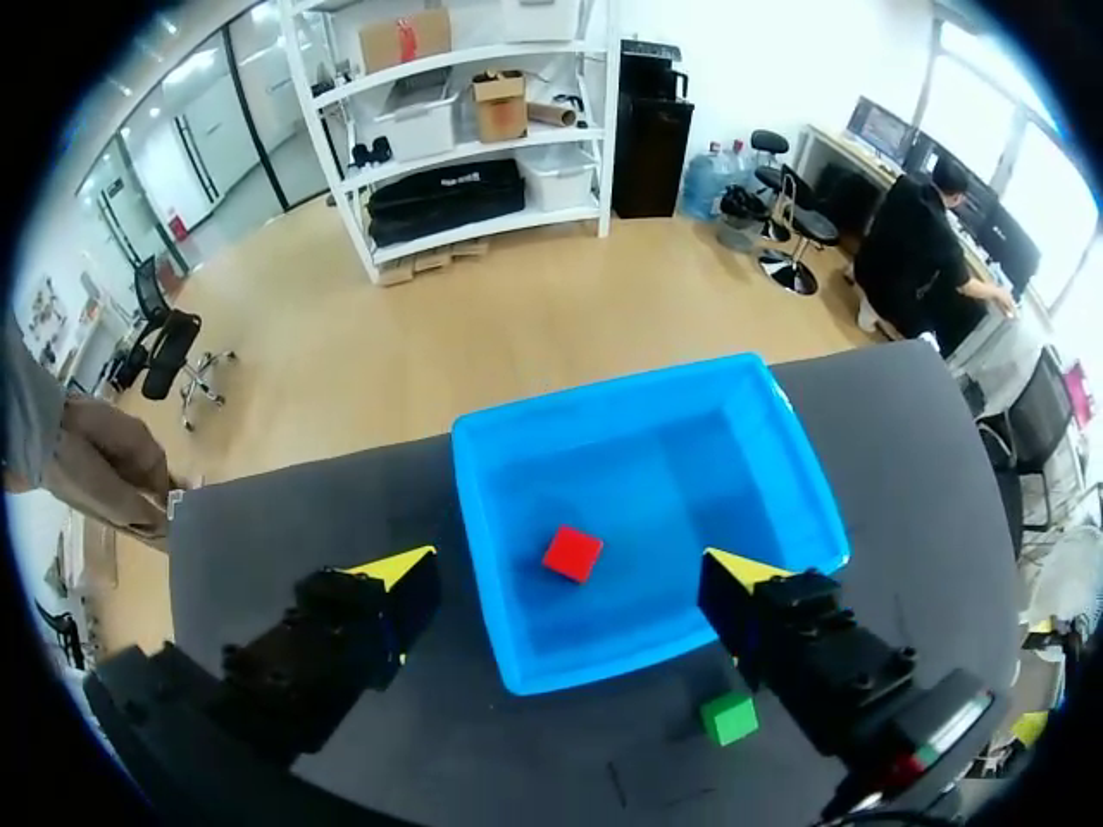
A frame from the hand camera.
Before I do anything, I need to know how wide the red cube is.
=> 3.0 centimetres
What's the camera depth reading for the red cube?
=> 21.7 centimetres
